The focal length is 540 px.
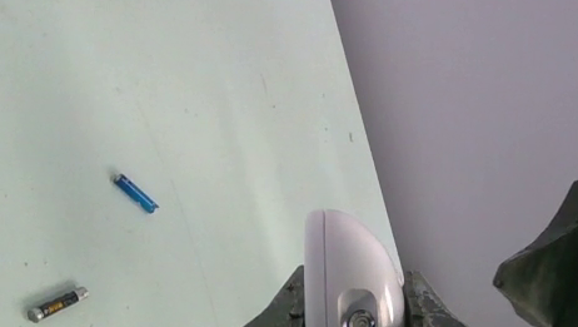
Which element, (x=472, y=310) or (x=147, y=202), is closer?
(x=147, y=202)

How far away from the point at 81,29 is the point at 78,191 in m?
0.145

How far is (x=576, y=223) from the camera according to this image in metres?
0.302

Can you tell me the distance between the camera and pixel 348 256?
0.334 feet

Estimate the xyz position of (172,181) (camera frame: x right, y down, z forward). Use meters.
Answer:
(-0.108, 0.018, 0.532)

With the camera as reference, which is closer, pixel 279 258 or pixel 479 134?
pixel 279 258

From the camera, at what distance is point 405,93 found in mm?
914

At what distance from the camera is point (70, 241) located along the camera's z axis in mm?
435

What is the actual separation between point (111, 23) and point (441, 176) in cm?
56.6

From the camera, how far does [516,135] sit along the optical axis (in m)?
0.813

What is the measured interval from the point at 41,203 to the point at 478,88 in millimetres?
657

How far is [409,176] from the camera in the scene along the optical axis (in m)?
0.918

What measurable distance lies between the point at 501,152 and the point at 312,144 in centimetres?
31.4

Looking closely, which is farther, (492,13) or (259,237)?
(492,13)

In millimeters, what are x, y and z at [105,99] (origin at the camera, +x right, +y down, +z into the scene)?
(-155, -53, 499)

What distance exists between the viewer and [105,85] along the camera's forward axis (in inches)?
19.82

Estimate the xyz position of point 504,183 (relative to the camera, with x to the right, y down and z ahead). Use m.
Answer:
(0.346, 0.031, 0.826)

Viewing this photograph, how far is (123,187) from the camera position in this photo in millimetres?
484

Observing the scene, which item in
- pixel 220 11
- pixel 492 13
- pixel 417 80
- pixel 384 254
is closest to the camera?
pixel 384 254

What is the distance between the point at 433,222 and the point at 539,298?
0.626 m

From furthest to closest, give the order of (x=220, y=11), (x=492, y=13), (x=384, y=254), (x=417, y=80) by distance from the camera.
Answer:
(x=417, y=80) → (x=492, y=13) → (x=220, y=11) → (x=384, y=254)

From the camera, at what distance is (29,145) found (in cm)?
43.3

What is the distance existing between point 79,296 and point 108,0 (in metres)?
0.271
